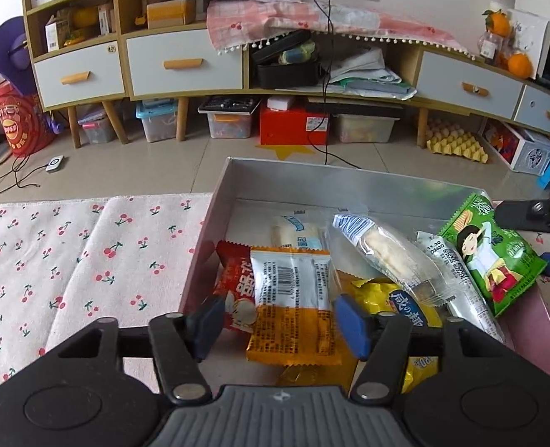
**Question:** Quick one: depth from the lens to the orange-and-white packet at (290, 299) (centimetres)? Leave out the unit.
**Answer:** 16.9

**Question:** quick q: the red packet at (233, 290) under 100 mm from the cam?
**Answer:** nope

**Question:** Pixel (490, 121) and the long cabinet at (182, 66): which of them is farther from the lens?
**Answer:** pixel (490, 121)

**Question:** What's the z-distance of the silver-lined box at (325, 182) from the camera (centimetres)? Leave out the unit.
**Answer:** 27.0

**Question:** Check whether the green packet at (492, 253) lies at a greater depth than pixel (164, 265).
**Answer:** nope

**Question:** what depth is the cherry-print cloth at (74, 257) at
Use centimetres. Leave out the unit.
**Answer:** 23.4

